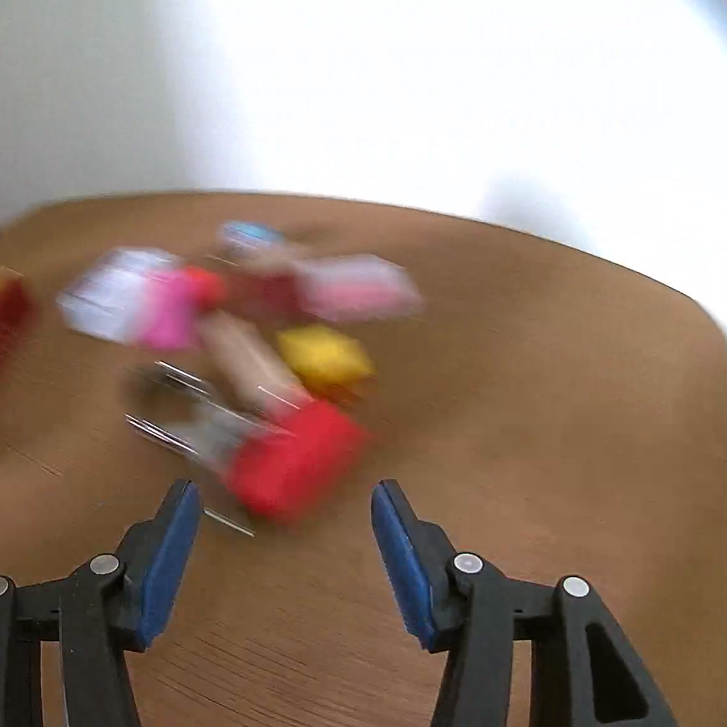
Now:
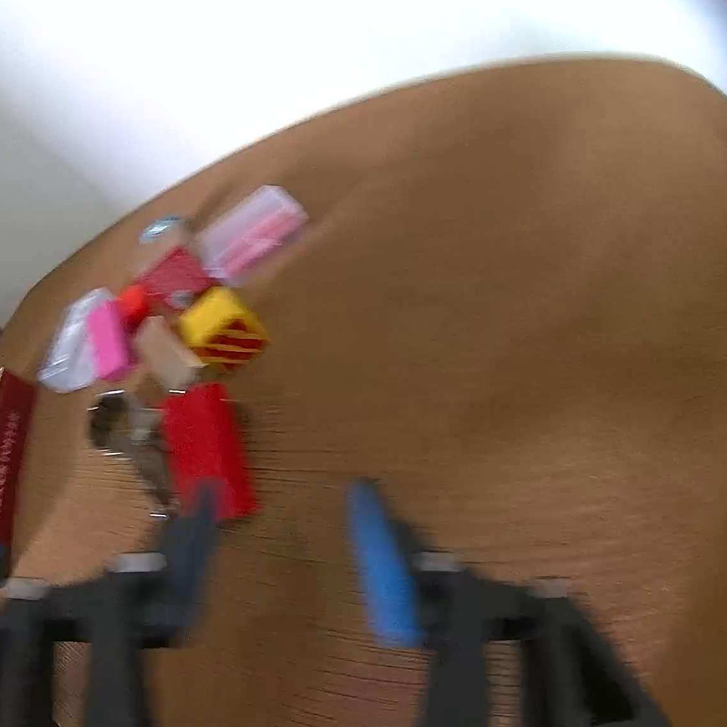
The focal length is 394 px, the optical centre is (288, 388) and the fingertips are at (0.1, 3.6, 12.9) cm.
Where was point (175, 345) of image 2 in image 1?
[260, 356]
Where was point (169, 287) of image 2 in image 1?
[258, 296]
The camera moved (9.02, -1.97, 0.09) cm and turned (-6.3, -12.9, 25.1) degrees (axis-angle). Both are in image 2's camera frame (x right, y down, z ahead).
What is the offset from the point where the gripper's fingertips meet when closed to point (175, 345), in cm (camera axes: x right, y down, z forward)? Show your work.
In image 1: (260, 356)
Lens distortion: small
With the camera's turn undone = (260, 356) rotated by (6.3, 12.9, -25.1) degrees = (326, 309)
Disparity in x = 326 − 175 = 151 px
Pixels from centre = 326 − 288 = 38 px
Depth = (focal length × move right − pixels from centre × move ahead) ÷ disparity = (394 × 9.02 − 38 × 0.09) ÷ 151 = (3553.88 − 3.42) ÷ 151 = 3550.46 ÷ 151 = 23.5 cm
Right of the camera ≈ -7.0 cm
Down from the camera ≈ -2.7 cm
From the fingertips = (right, down, depth) − fingertips = (-7.0, -2.7, 23.5) − (0.1, 3.6, 12.9) = (-7.1, -6.3, 10.6) cm
Would closing now pinch that exact spot? no
